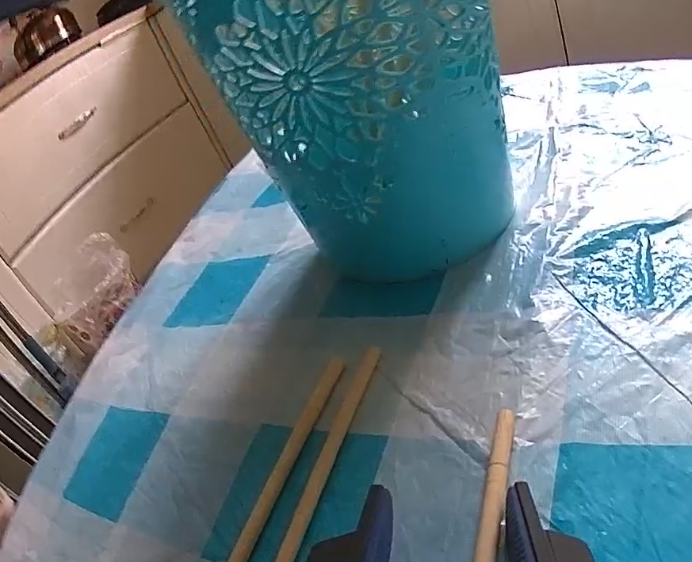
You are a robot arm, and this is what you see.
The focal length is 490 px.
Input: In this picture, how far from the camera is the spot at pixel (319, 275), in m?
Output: 0.255
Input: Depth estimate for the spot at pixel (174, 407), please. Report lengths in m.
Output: 0.225
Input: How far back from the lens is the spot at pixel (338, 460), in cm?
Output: 16.3
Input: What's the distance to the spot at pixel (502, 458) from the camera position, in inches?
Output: 5.3
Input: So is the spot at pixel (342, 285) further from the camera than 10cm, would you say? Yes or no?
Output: yes
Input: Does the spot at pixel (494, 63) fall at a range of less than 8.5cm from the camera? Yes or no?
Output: no
